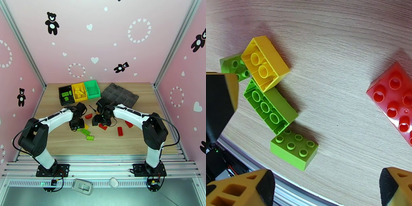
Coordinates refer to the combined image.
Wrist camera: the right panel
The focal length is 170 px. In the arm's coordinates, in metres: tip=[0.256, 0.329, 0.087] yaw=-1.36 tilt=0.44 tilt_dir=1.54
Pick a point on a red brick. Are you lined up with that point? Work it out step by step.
Red brick: pixel (403, 103)
Spot straight below the gripper: (362, 117)
Error right in the image: about 0.033 m
Error up in the image: about 0.031 m
Image right, in the arm's axes = (cos(yaw), sin(yaw)) = (cos(-1.36), sin(-1.36)) = (0.209, -0.978)
Image up, in the arm's axes = (-sin(yaw), cos(yaw)) = (0.978, 0.209)
Move = error right * image right + error up * image up = 0.033 * (0.209, -0.978) + 0.031 * (0.978, 0.209) = (0.037, -0.026) m
Target = tip + move = (0.256, 0.329) + (0.037, -0.026) = (0.293, 0.303) m
Distance to move = sqrt(0.037^2 + (-0.026)^2) = 0.045 m
Lined up (within 0.02 m)? 0.045 >= 0.02, so no
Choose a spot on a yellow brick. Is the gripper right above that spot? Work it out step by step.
Yellow brick: pixel (264, 63)
Spot straight below the gripper: (362, 117)
Error right in the image: about -0.095 m
Error up in the image: about 0.048 m
Image right, in the arm's axes = (cos(yaw), sin(yaw)) = (cos(-1.36), sin(-1.36)) = (0.209, -0.978)
Image up, in the arm's axes = (-sin(yaw), cos(yaw)) = (0.978, 0.209)
Move = error right * image right + error up * image up = -0.095 * (0.209, -0.978) + 0.048 * (0.978, 0.209) = (0.027, 0.103) m
Target = tip + move = (0.256, 0.329) + (0.027, 0.103) = (0.283, 0.432) m
Distance to move = sqrt(0.027^2 + 0.103^2) = 0.106 m
Lined up (within 0.02 m)? 0.106 >= 0.02, so no
